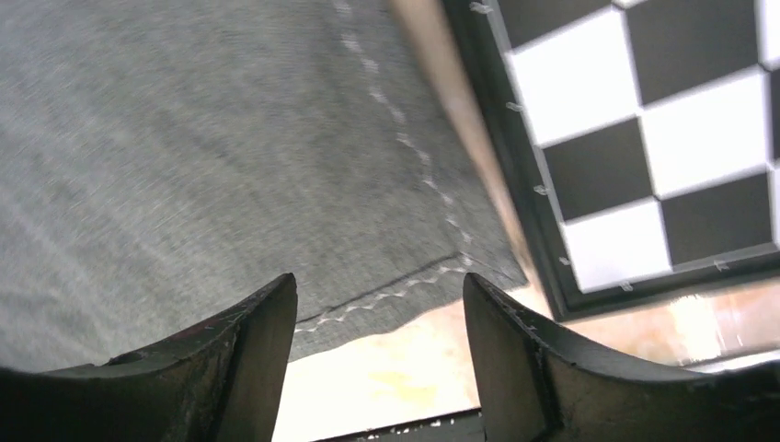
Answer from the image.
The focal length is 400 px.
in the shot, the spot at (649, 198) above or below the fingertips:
above
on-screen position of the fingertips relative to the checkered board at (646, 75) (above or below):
below
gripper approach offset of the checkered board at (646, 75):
4.2 centimetres
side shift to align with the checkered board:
right by 9.0 centimetres
